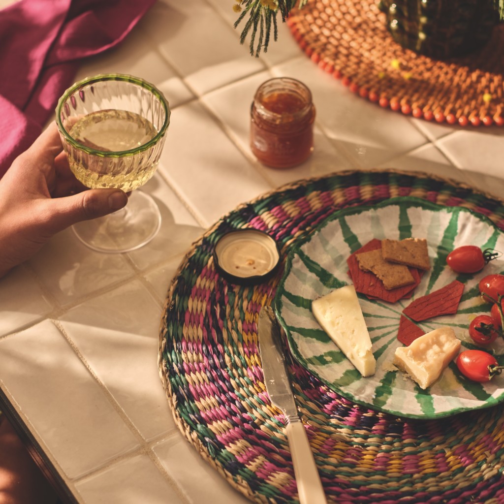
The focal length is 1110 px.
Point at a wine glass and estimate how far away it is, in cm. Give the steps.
Position in the image: (114, 152)
Opposite edges: (109, 74), (124, 250)
Apparent size = √((124 - 109)² + (250 - 74)²) = 177 px
Actual size ≈ 13.3 cm
Distance = focal length · actual size / apparent size = 1110 · 13.3 / 177 = 83.4 cm
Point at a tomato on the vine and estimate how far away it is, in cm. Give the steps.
Position in the image: (469, 258)
Opposite edges: (446, 261), (498, 254)
Apparent size = √((498 - 446)² + (261 - 254)²) = 52 px
Actual size ≈ 3.8 cm
Distance = focal length · actual size / apparent size = 1110 · 3.8 / 52 = 81.1 cm
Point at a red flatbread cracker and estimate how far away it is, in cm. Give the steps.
Position in the image: (373, 281)
Opposite edges: (347, 260), (408, 297)
Apparent size = √((408 - 347)² + (297 - 260)²) = 71 px
Actual size ≈ 5.2 cm
Distance = focal length · actual size / apparent size = 1110 · 5.2 / 71 = 81.3 cm
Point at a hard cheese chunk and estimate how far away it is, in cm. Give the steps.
Position in the image: (347, 327)
Opposite edges: (330, 293), (371, 375)
Apparent size = √((371 - 330)² + (375 - 293)²) = 92 px
Actual size ≈ 6.4 cm
Distance = focal length · actual size / apparent size = 1110 · 6.4 / 92 = 77.2 cm
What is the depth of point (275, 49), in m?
1.006
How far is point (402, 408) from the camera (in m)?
0.739
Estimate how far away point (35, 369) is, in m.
0.793
